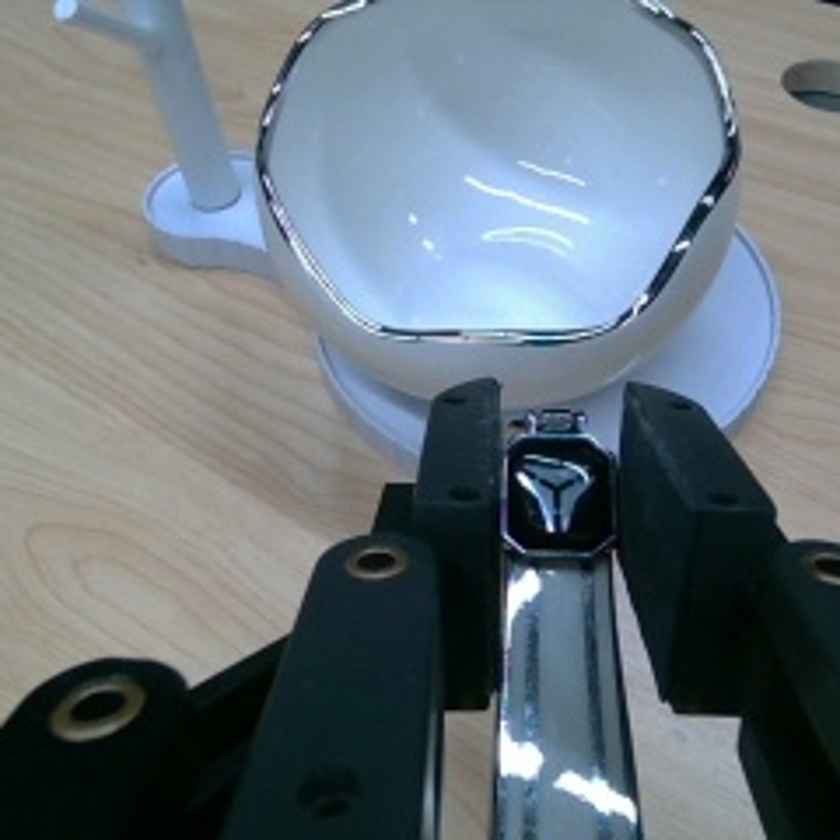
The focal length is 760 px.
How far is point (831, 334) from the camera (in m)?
0.284
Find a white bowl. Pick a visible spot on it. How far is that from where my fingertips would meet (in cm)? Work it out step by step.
Where the fingertips would meet: at (559, 464), depth ≈ 11.2 cm
White bowl: at (498, 138), depth ≈ 26.4 cm
Ahead = object depth - fingertip depth = 26.4 - 11.2 = 15.2 cm
Right of the fingertips ≈ -0.9 cm
Down from the fingertips ≈ -10.4 cm
Total distance = √(ahead² + right² + down²) = √(15.2² + (-0.9)² + (-10.4)²) = 18.4 cm
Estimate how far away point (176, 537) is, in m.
0.235
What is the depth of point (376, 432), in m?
0.244
